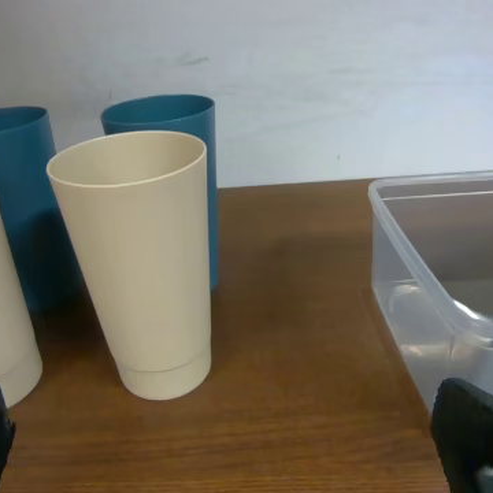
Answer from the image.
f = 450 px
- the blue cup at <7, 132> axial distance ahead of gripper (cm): 25.7
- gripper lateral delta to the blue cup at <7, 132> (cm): left: 16.0
